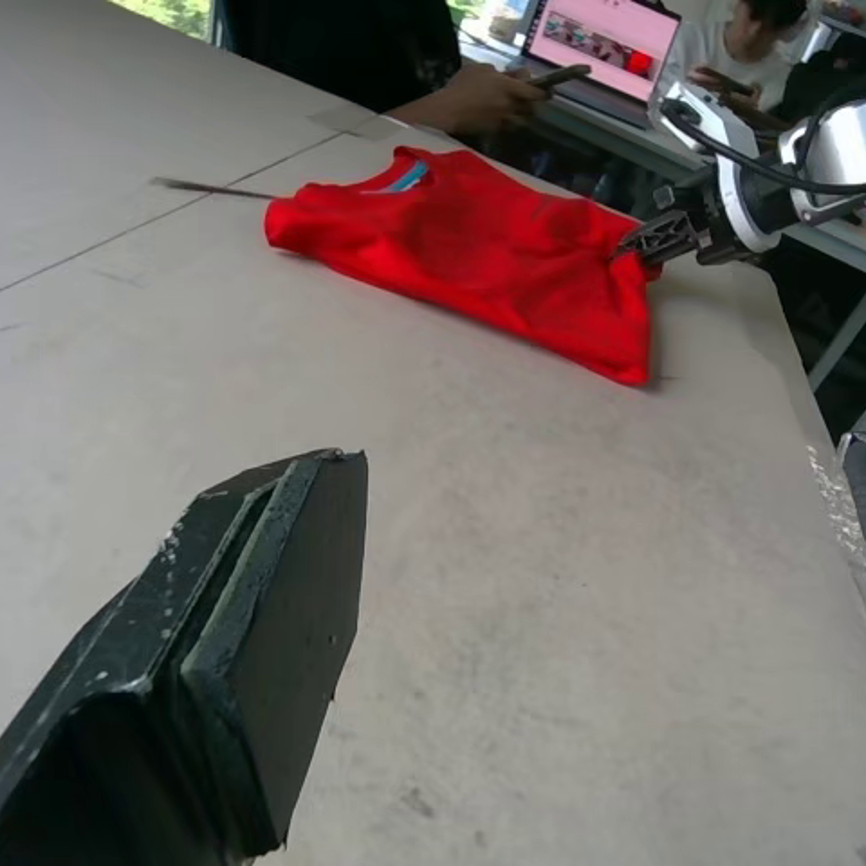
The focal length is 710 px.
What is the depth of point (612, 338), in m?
0.445
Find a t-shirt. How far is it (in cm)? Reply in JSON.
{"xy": [448, 233], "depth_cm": 49.6}
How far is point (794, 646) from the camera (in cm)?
28.7
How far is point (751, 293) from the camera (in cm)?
67.1
